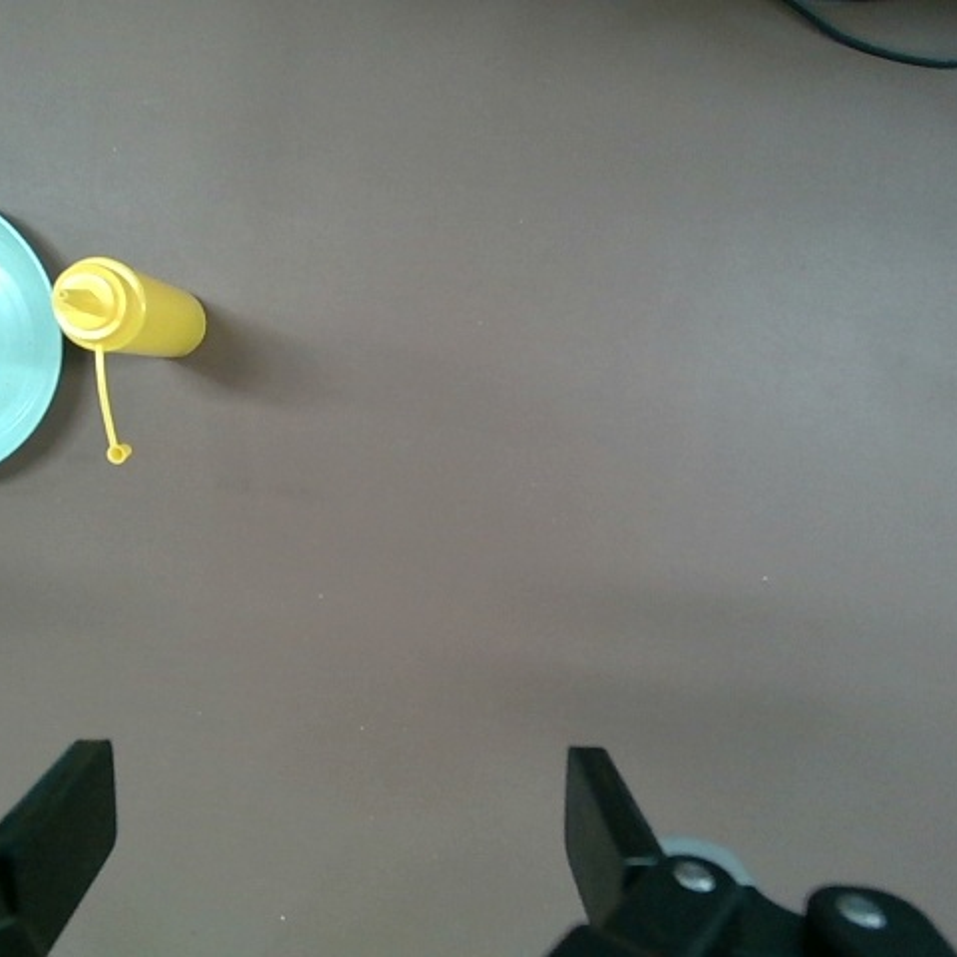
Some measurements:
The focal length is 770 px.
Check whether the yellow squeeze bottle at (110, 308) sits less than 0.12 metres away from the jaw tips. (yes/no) no
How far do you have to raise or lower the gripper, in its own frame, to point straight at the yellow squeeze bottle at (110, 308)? up: 0.120 metres
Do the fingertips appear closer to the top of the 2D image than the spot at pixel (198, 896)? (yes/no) yes
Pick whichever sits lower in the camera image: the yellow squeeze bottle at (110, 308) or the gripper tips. the gripper tips
